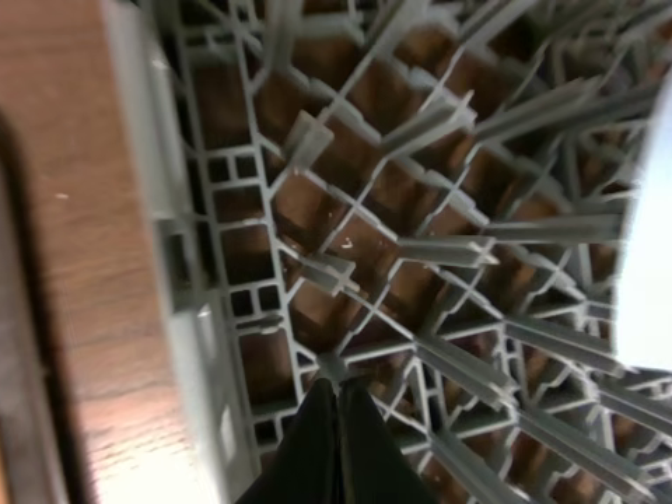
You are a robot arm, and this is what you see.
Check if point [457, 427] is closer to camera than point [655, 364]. No
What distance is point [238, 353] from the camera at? Around 22.7 cm
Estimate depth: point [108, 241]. Around 22.7 cm
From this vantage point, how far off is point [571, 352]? Around 20.8 cm
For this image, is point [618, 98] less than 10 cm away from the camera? No
